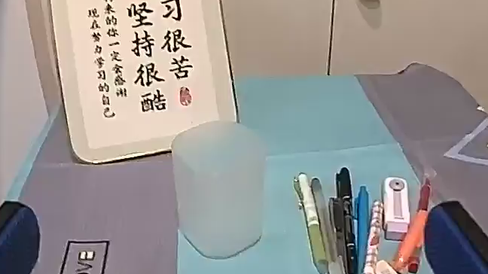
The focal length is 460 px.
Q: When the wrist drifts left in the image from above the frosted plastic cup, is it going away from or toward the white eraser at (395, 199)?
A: Away from
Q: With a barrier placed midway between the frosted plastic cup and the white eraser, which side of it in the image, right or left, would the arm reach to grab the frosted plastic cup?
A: Left
